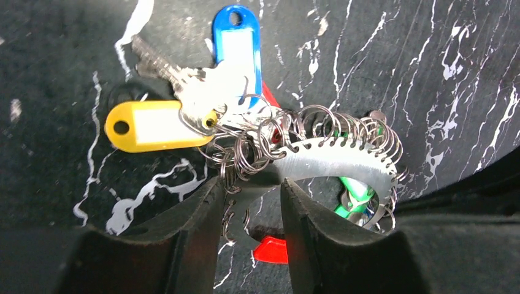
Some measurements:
The yellow key at 145,127 is located 6.4 cm from the end effector's fingertips.
The red segment at 270,252 is located 6.0 cm from the end effector's fingertips.
